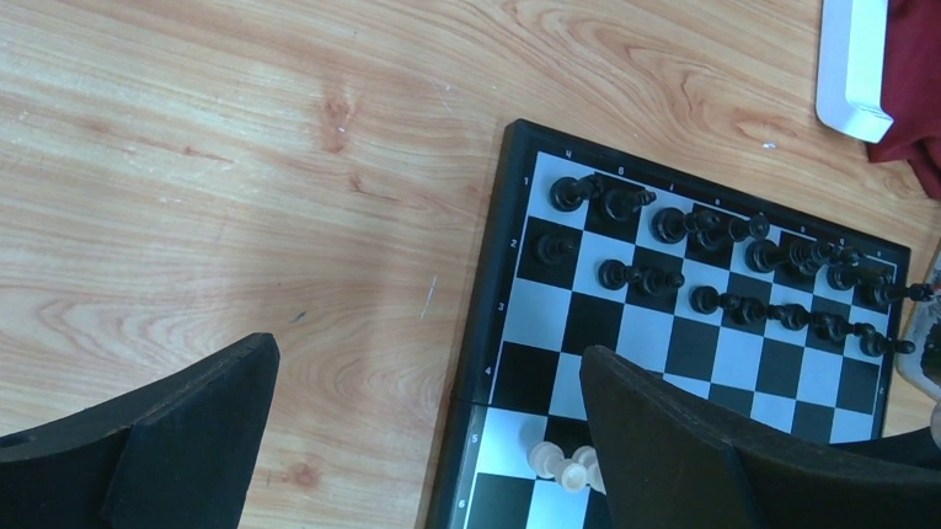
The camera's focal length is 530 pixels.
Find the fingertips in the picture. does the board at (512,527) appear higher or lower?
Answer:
lower
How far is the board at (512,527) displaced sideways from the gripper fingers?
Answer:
4.2 cm to the right
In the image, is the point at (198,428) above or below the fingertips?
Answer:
below
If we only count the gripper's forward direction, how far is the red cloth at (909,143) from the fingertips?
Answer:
19.9 cm
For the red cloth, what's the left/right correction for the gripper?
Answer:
29.2 cm to the right
